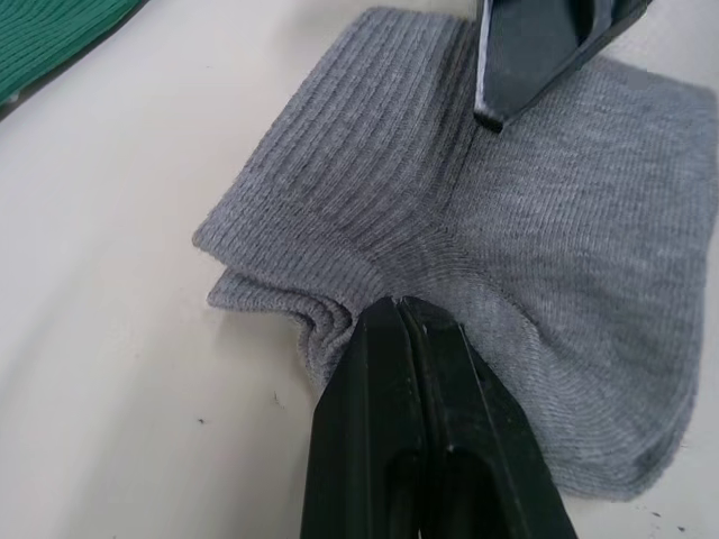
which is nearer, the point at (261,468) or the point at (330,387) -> the point at (330,387)
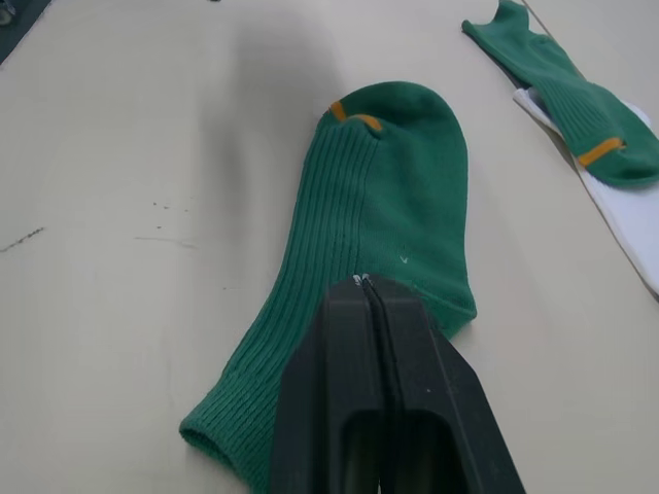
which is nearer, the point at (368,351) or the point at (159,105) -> the point at (368,351)
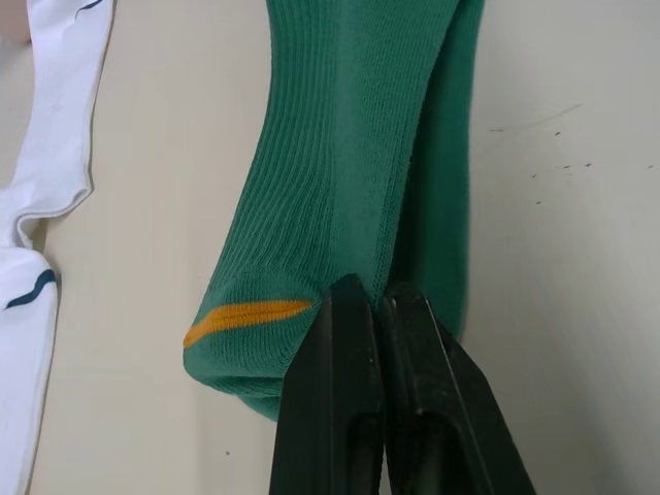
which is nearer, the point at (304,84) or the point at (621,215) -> the point at (621,215)
